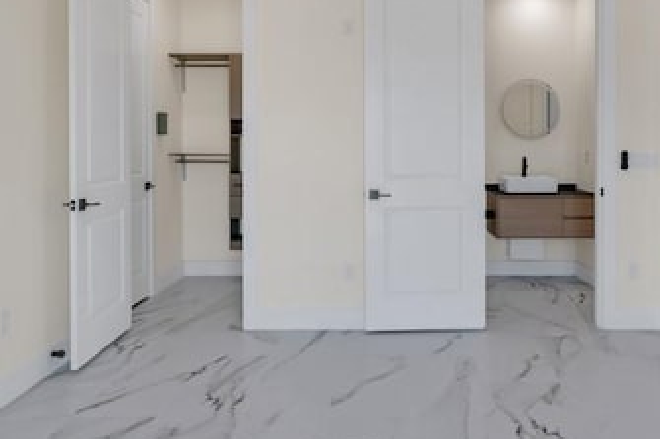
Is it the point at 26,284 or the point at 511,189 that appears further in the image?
the point at 511,189

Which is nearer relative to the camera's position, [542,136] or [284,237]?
[284,237]

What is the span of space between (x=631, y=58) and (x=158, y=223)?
3798 millimetres

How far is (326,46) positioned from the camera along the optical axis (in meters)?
3.82

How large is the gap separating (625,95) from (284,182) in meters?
2.32

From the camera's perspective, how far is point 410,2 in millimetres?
3671

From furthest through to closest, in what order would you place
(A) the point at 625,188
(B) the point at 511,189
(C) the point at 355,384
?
(B) the point at 511,189 → (A) the point at 625,188 → (C) the point at 355,384

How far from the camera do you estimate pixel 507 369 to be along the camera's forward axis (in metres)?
3.24

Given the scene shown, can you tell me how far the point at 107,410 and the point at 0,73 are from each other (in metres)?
1.63

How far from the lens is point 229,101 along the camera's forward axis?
5.25m

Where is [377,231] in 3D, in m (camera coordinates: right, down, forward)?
(0.32, 0.07, 3.87)

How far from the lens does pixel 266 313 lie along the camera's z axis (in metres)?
4.03

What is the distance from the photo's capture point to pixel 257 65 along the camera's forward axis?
385 centimetres

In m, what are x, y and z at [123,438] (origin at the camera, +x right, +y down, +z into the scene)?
(-0.84, 0.89, 2.65)

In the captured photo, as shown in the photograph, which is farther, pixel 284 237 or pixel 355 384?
pixel 284 237

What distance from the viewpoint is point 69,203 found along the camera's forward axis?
3178 millimetres

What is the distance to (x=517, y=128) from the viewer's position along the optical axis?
5.28m

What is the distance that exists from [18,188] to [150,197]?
186 cm

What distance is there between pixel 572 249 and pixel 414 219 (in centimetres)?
225

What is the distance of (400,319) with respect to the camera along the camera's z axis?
154 inches

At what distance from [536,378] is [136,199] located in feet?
10.5

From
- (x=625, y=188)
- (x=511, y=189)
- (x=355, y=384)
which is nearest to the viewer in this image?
(x=355, y=384)

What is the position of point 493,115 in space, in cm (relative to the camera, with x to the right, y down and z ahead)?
(153, -98, 532)
